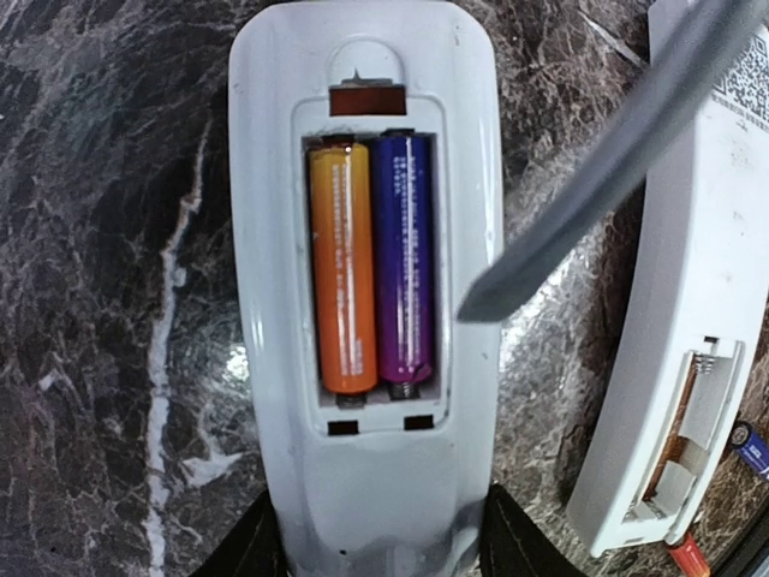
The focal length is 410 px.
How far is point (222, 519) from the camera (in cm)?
9.9
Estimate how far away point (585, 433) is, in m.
0.096
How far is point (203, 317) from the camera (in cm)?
9.0
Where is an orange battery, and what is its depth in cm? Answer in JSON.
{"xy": [340, 192], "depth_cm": 6.6}
